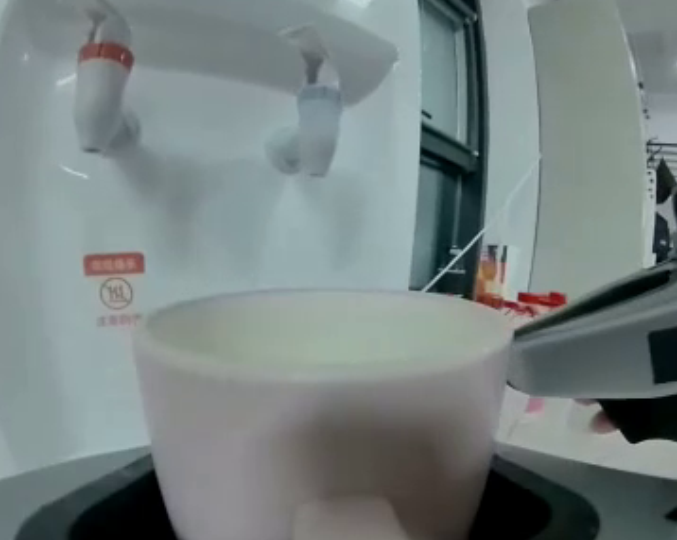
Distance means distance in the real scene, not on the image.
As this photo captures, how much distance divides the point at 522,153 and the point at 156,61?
4.509 feet

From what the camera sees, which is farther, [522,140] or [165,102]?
[522,140]

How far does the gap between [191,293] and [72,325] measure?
73 millimetres

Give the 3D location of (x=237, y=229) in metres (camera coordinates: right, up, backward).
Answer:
(-0.061, 0.026, -0.169)

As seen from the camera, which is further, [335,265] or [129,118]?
[335,265]

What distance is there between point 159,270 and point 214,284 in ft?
0.108

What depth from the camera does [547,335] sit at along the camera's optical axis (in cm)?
11.4

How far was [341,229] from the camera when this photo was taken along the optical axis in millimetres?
206

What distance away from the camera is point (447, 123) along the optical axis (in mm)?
1207

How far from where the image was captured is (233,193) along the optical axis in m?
0.166

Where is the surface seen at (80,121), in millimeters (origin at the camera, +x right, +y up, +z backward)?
(-105, 66, -88)

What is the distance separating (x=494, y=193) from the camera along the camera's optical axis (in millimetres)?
1213

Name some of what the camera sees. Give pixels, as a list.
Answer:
- water dispenser (208, 127)

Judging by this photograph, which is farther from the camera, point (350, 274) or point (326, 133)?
point (350, 274)

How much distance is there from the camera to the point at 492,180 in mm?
1220

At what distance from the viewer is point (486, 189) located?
124.1 cm

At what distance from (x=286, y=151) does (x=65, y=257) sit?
0.143 m

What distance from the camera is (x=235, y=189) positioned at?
6.56 inches
